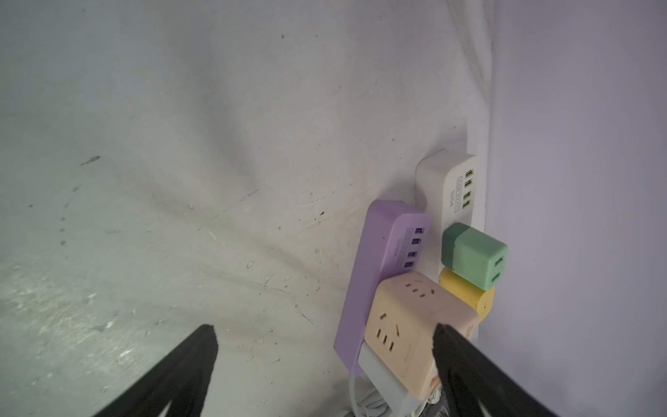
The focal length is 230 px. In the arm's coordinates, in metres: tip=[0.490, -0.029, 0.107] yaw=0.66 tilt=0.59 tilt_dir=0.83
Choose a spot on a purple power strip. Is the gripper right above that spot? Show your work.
Purple power strip: pixel (397, 225)
Where the gripper would land: (263, 244)
Gap right in the picture ≈ 0.094 m
Gap up in the picture ≈ 0.002 m
Picture right, in the arm's axes = (cos(yaw), sin(yaw)) = (cos(0.66), sin(0.66)) = (0.790, 0.613)
Picture up, in the arm's axes = (-sin(yaw), cos(yaw)) = (-0.613, 0.790)
Move = gap right × picture right + gap up × picture up = 0.094 × (0.790, 0.613) + 0.002 × (-0.613, 0.790) = (0.073, 0.059) m
Goal = tip + move = (0.490, -0.029) + (0.073, 0.059) = (0.563, 0.030) m
Distance to move = √(0.073² + 0.059²) = 0.094 m
Lined up (within 0.02 m)? 0.094 ≥ 0.02, so no
